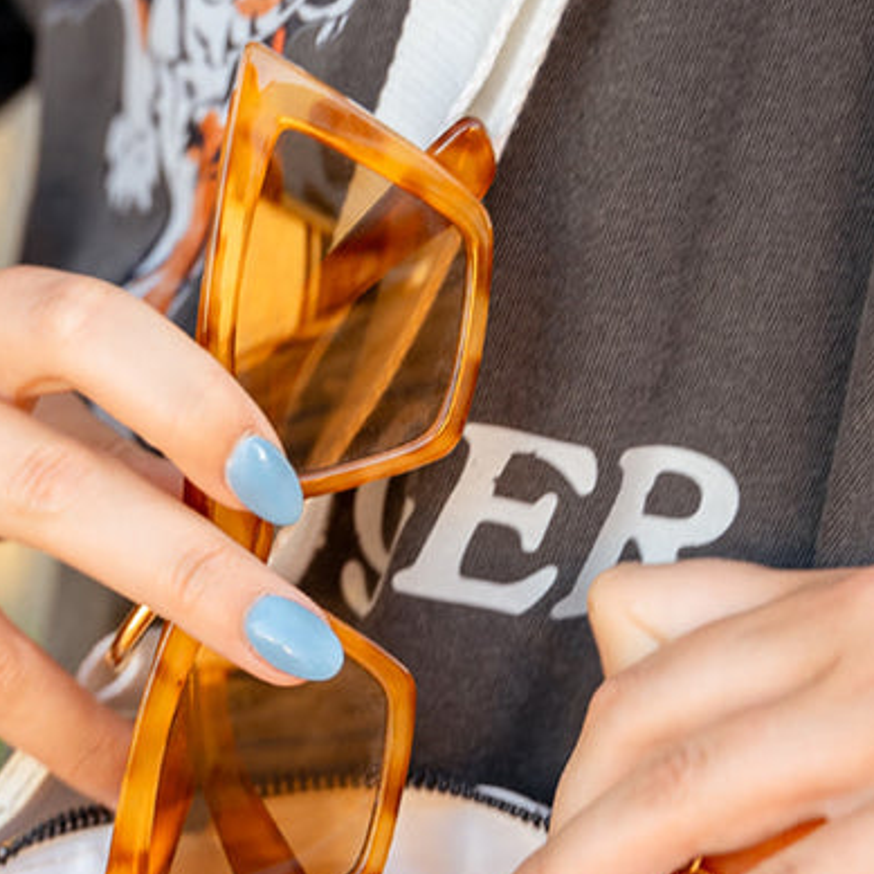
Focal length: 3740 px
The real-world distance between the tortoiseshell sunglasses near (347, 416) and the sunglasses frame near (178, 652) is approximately 46 millimetres.
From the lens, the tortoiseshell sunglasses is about 583 millimetres away.
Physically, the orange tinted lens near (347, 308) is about 50 millimetres in length.
